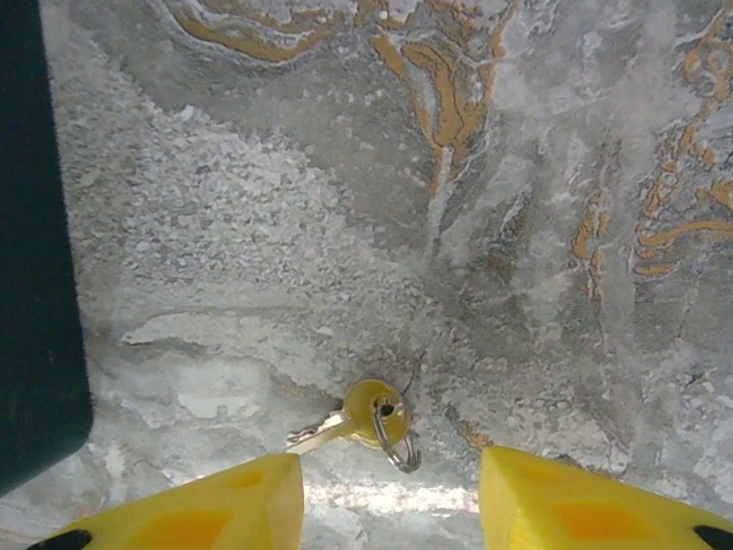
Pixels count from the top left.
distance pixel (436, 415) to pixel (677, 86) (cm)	8
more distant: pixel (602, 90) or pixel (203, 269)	pixel (203, 269)
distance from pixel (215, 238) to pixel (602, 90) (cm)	9
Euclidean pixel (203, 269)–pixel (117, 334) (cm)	3
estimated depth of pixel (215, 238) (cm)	12
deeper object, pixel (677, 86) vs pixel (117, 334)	pixel (117, 334)
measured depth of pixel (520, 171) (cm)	10
